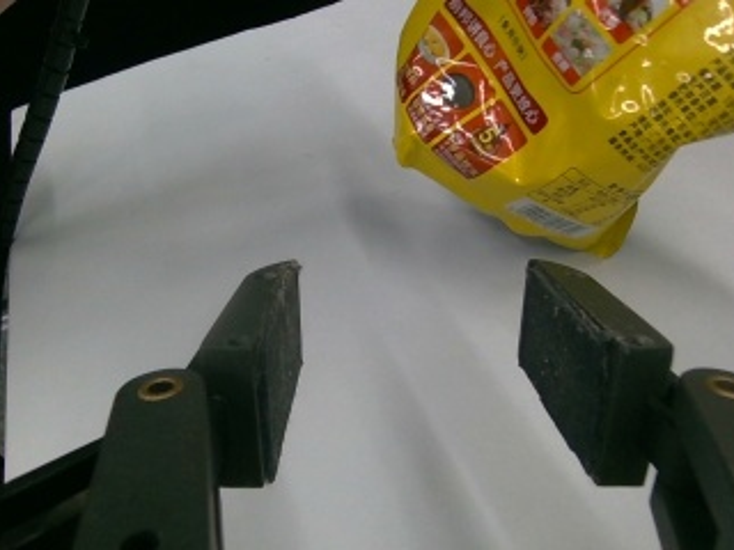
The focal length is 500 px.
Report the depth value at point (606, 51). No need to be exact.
Approximately 14 cm.

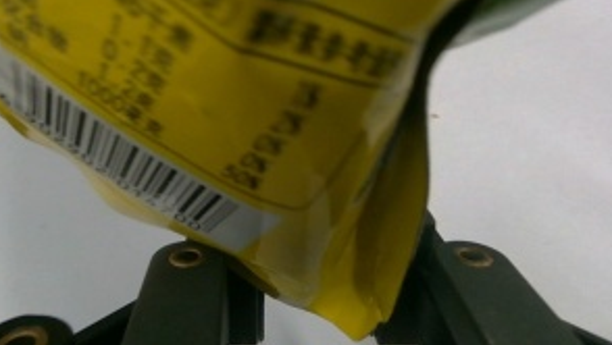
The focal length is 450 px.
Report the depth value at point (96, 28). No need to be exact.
Approximately 4 cm.

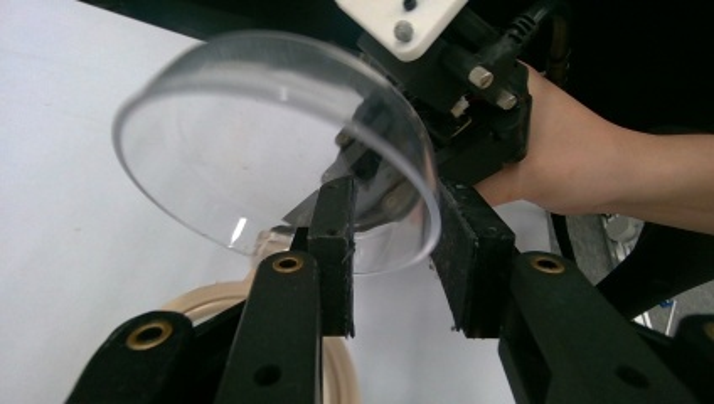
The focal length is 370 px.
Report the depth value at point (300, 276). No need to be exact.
Approximately 7 cm.

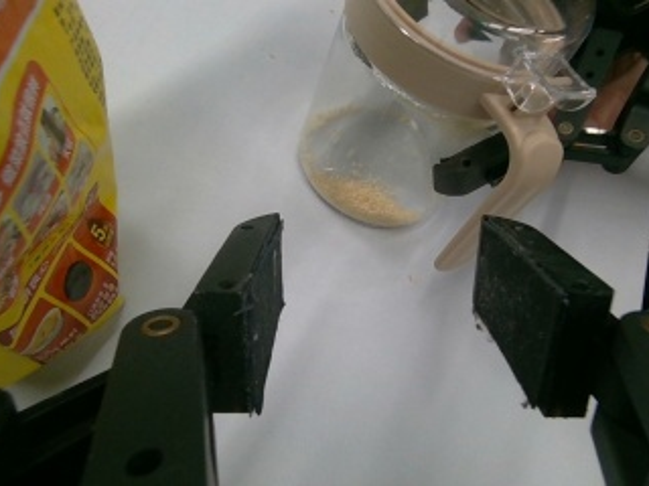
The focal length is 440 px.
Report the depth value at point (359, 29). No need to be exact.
Approximately 15 cm.

